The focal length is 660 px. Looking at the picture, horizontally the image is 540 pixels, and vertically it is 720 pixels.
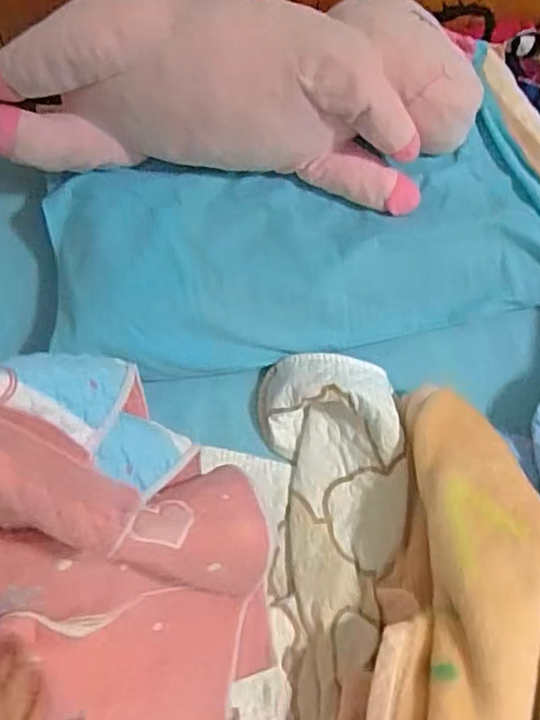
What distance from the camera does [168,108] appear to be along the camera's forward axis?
69.8 centimetres

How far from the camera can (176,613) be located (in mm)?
663

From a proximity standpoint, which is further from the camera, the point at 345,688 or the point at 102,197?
the point at 102,197

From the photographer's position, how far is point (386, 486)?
2.496 ft

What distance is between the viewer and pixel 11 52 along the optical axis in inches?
27.37

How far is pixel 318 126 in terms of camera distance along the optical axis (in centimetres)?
72.7

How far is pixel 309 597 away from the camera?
0.732 metres

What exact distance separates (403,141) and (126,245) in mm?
359

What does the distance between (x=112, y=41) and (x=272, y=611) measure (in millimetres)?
625

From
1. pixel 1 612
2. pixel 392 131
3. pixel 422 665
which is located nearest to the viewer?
pixel 1 612

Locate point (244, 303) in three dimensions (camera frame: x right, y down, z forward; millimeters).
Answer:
(-32, -72, 785)

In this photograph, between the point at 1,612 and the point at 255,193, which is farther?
the point at 255,193

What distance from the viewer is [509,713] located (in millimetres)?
605

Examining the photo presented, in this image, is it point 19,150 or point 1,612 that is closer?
point 1,612

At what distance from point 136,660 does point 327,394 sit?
1.046 ft

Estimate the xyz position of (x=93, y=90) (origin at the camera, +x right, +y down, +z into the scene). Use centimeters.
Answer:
(-20.1, -30.9, 70.6)

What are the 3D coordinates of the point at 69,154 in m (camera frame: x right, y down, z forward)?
(-0.251, -0.258, 0.782)

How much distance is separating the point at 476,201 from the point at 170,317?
1.365 ft

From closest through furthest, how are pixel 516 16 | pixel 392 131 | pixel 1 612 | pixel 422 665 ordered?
1. pixel 1 612
2. pixel 422 665
3. pixel 392 131
4. pixel 516 16

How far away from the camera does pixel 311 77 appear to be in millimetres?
722

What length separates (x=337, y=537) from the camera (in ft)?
2.456

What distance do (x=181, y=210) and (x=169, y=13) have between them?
23.1cm

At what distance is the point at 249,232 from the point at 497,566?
0.437 meters
